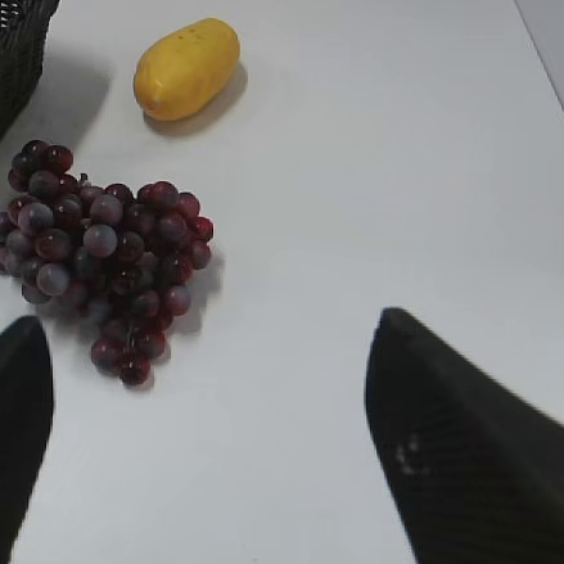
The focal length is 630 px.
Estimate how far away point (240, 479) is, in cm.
33.1
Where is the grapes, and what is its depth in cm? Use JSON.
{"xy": [95, 249], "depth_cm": 34.1}
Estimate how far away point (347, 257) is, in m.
0.418
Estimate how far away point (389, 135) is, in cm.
49.5
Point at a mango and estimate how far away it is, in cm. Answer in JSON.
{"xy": [185, 67], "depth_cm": 47.4}
